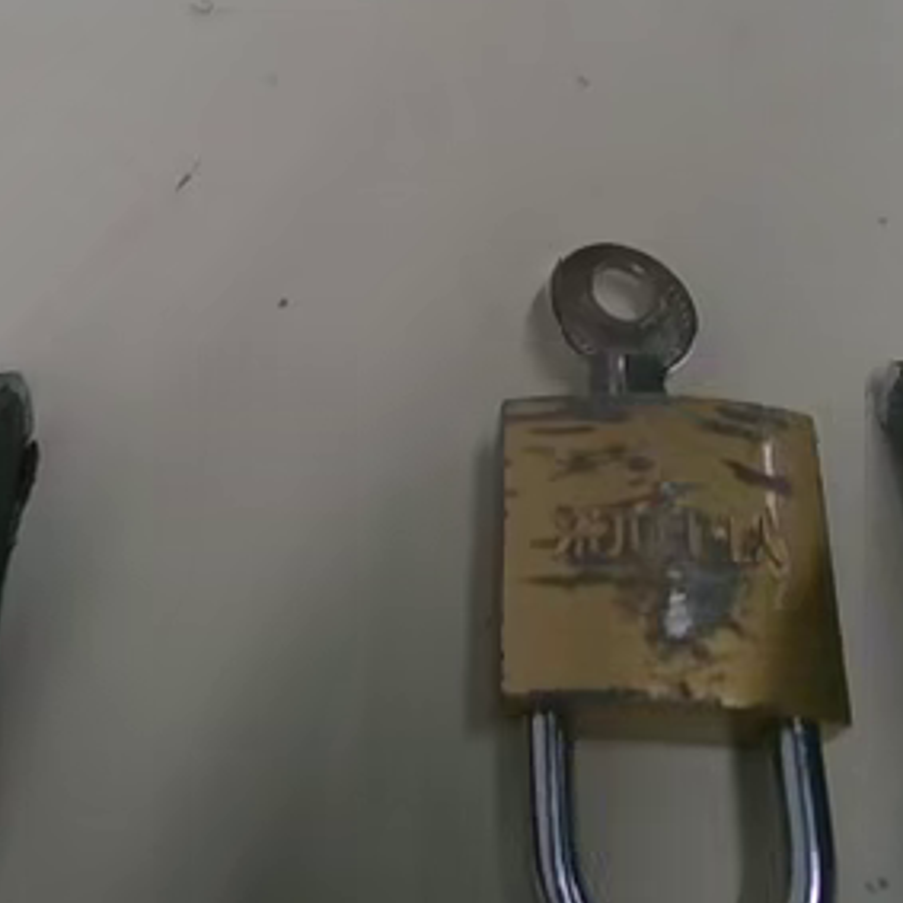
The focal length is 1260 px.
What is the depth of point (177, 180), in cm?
11.4
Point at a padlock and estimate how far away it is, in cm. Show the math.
Position in the image: (665, 563)
Endpoints: (502, 636), (837, 636)
Span in the image = 837 - 502 = 335 px
Real span: about 2.3 cm
Distance from the camera = focal length * real span / span in the image = 1260 * 2.3 / 335 = 8.7 cm
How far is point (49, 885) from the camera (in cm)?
8.5
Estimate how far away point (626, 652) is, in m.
0.08
